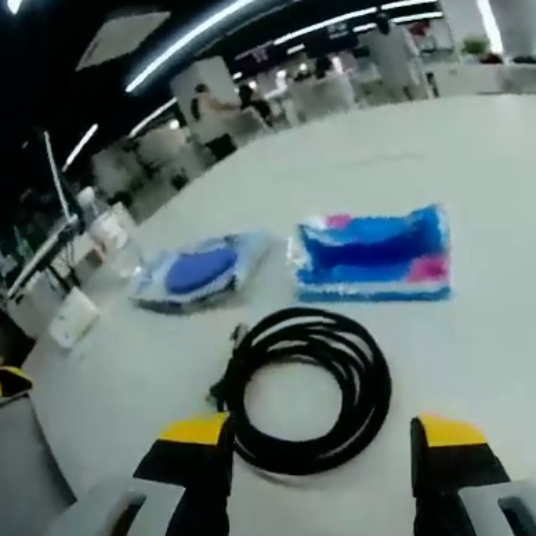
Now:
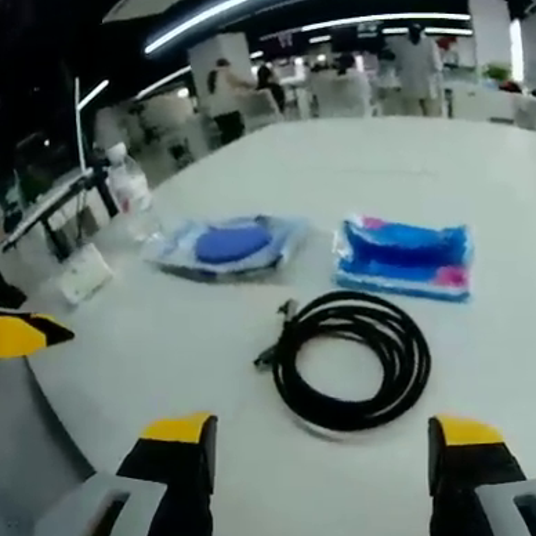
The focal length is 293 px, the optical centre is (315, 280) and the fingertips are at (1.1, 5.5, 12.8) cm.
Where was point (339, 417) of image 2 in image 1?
[290, 460]
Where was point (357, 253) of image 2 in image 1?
[316, 259]
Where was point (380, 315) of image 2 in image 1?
[338, 330]
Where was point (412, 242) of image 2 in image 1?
[378, 235]
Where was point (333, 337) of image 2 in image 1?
[287, 362]
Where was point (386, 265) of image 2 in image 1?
[352, 268]
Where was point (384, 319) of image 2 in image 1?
[342, 334]
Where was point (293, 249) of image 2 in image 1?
[251, 266]
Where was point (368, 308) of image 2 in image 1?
[324, 323]
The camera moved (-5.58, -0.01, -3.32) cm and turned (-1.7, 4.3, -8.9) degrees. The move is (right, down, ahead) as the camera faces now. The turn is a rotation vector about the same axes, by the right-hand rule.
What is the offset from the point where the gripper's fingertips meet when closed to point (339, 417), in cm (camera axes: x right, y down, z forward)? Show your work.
In image 1: (290, 460)
Lens distortion: too large to triangulate
Estimated depth: about 17.2 cm
Right of the camera: about 1.5 cm
Down from the camera: about 8.8 cm
Offset = (right, down, depth) - fingertips = (1.5, 8.8, 17.2) - (1.1, 5.5, 12.8) = (0.4, 3.3, 4.4) cm
Would the fingertips close on that exact spot? no
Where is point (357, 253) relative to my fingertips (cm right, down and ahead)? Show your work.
In image 1: (316, 259)
Lens distortion: small
Without the rotation = (316, 259) rotated by (1.7, -4.3, 8.9) degrees = (298, 249)
Disparity in x = 298 - 357 = -59 px
Pixels from centre = 298 - 315 = -17 px
Depth = (focal length * move right - pixels from centre * move ahead) / disparity = (293 * (-5.58) - (-17) * (-3.32)) / (-59) = (-1634.94 - 56.44) / (-59) = -1691.38 / (-59) = 28.7 cm
Right of the camera = (x - centre x) * depth / focal length = (357 - 315) * 28.7 / 293 = 4.1 cm
Down from the camera = (y - centre y) * depth / focal length = (253 - 280) * 28.7 / 293 = -2.6 cm
Offset = (right, down, depth) - fingertips = (4.1, -2.6, 28.7) - (1.1, 5.5, 12.8) = (3.0, -8.1, 15.9) cm
Would the fingertips close on that exact spot? no
